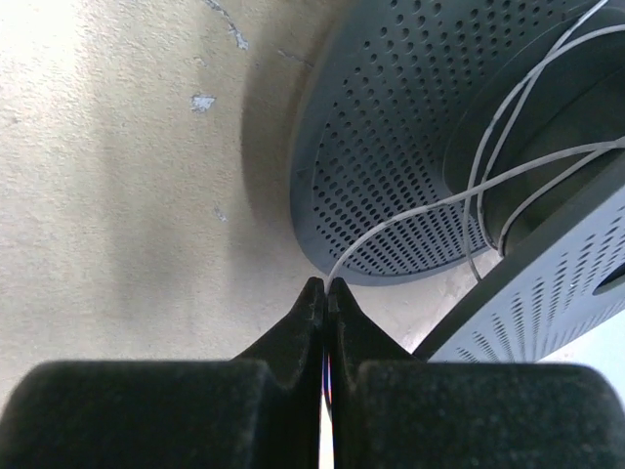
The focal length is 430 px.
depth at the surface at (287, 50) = 135 millimeters
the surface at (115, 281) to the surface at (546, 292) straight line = 124 millimeters
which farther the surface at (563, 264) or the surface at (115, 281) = The surface at (115, 281)
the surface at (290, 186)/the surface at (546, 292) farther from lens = The surface at (290, 186)
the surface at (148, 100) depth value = 119 millimeters
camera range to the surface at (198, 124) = 129 millimeters
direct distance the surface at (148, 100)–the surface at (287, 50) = 46 millimeters
